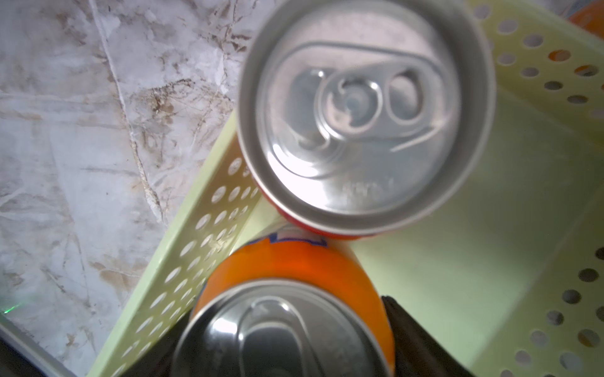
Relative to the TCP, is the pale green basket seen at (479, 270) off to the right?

yes

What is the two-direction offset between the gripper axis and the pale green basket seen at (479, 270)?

12.8 cm to the right, then 2.8 cm down

